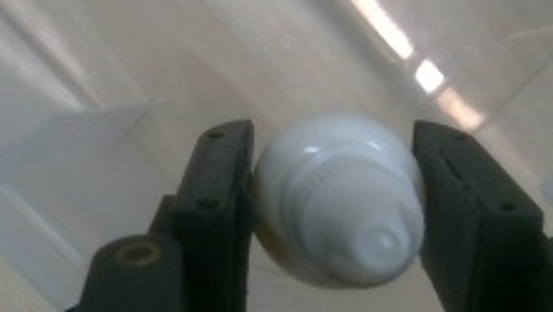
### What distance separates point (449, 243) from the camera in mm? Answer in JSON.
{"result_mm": 84}

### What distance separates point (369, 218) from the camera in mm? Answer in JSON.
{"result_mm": 75}

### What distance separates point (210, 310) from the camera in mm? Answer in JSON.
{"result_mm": 77}

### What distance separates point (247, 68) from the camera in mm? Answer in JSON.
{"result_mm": 201}

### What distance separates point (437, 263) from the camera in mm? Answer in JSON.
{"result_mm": 90}

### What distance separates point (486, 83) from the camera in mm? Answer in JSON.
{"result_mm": 202}

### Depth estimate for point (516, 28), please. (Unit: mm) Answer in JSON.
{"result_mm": 199}

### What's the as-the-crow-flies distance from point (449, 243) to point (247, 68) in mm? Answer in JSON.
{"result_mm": 131}

